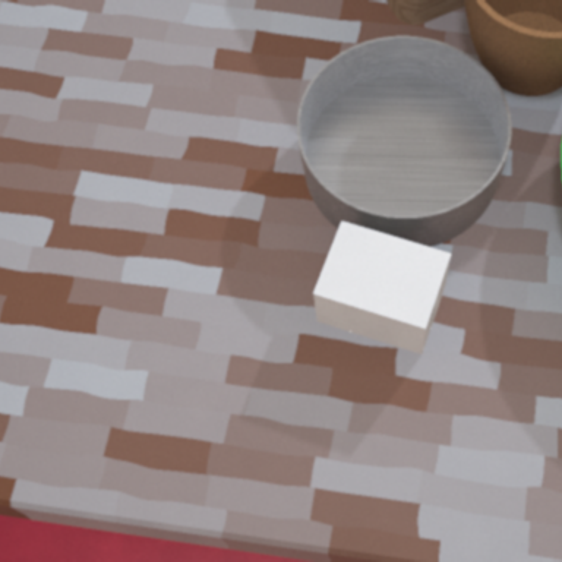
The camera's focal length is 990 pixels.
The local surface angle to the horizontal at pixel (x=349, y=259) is 0°.
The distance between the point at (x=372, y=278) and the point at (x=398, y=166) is 6.7 centimetres.
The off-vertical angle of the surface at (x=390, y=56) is 2°.
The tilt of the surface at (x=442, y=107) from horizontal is 0°.
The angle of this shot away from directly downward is 25°.
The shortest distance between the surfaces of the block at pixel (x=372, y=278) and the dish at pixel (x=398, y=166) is 0.6 centimetres.
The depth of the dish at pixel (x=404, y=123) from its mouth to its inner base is 2.5 centimetres.
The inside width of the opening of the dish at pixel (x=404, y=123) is 8.4 centimetres.
